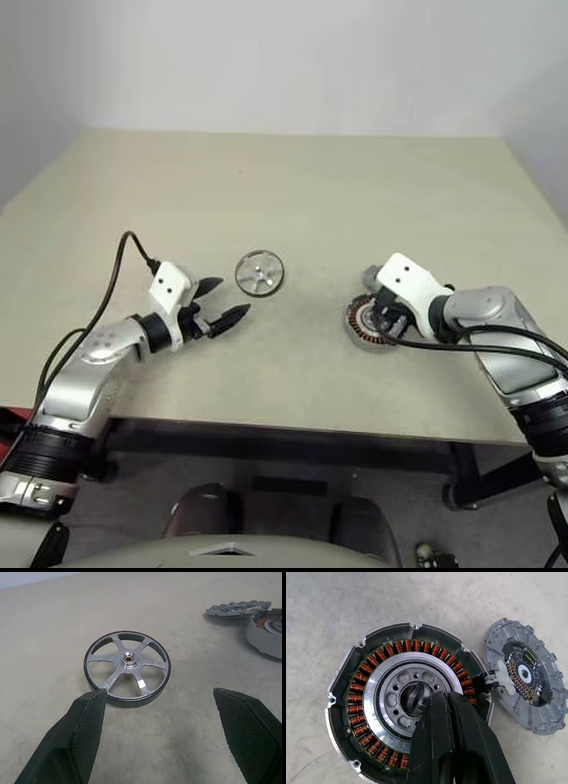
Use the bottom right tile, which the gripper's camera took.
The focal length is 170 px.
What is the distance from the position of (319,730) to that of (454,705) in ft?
0.249

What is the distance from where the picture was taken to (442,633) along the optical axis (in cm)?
10.5

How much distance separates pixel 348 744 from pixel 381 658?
0.156 feet

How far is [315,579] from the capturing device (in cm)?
11.5

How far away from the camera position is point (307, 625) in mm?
106

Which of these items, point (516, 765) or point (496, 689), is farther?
point (516, 765)

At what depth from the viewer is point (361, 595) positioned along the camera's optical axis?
0.120 metres

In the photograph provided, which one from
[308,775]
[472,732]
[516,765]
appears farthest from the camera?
[516,765]

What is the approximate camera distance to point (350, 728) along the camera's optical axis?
88 millimetres

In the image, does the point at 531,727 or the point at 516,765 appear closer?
the point at 531,727

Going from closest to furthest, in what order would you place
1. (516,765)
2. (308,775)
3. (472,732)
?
1. (472,732)
2. (308,775)
3. (516,765)

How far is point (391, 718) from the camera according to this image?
0.090 metres

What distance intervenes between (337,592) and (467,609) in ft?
0.318

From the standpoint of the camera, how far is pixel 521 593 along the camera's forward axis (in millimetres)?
160

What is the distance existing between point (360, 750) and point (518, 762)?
10.8 cm

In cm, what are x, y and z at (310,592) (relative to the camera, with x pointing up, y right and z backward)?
(5.6, -7.5, -11.1)

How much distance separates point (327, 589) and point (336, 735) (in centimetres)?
9.6

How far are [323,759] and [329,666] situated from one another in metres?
0.052

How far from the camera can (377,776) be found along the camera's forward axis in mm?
81

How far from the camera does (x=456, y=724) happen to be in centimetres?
6.5

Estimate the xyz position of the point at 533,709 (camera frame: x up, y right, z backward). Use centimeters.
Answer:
(-1.9, 6.8, -10.8)

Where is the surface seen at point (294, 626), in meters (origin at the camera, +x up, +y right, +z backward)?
(0.031, -0.079, -0.103)

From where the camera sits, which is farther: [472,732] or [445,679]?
[445,679]
